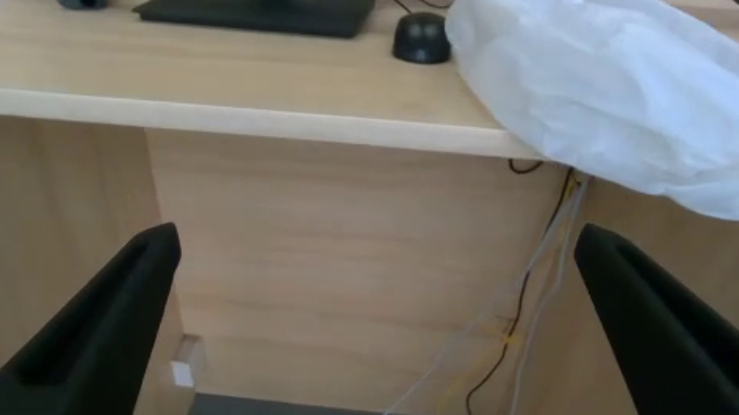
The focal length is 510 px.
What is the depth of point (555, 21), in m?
0.289
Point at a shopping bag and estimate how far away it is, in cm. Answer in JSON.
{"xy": [642, 77], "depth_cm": 25.7}
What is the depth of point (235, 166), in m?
0.871
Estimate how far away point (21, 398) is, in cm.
7.6
